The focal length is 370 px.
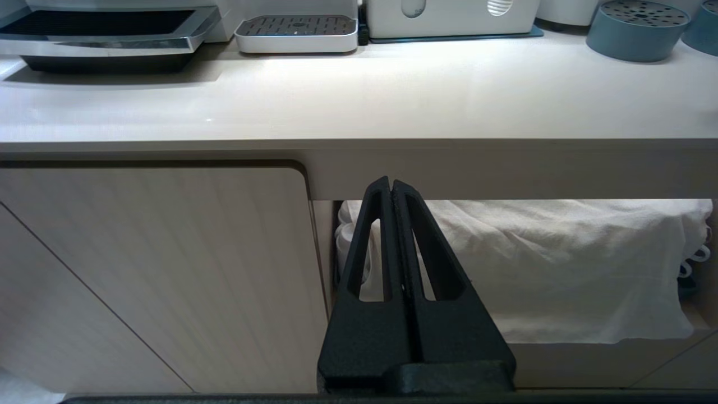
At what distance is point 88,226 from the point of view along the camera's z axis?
0.515 metres

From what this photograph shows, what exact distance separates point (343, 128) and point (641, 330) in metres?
0.783

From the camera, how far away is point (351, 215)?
739 millimetres

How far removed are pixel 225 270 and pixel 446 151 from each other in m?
0.390

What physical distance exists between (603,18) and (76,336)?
3.757 ft

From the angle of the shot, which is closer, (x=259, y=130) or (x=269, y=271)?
(x=259, y=130)

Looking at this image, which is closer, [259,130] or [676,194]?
[259,130]

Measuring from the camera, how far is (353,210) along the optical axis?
74.8 cm

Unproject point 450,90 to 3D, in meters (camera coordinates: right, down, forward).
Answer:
(0.121, -0.157, 0.493)

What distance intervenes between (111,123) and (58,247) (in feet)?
0.821

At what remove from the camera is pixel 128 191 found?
1.519 feet

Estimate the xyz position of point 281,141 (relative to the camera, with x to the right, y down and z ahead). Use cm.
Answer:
(-8.8, -7.4, 41.5)

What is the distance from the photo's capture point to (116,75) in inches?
20.97

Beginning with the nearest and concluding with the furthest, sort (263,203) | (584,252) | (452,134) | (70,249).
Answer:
(452,134), (263,203), (70,249), (584,252)

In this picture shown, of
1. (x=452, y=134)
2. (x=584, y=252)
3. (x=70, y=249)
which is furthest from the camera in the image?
(x=584, y=252)

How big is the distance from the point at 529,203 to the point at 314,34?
1.736 feet

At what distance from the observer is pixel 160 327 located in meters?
0.735

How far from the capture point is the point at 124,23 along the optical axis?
528 mm

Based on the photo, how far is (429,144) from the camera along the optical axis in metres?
0.420

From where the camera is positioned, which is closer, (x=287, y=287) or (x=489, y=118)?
(x=489, y=118)

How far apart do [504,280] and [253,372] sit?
64.0cm

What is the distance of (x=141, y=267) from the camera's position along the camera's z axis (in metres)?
0.586

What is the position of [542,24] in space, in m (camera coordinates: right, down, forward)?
(0.330, -0.328, 0.659)
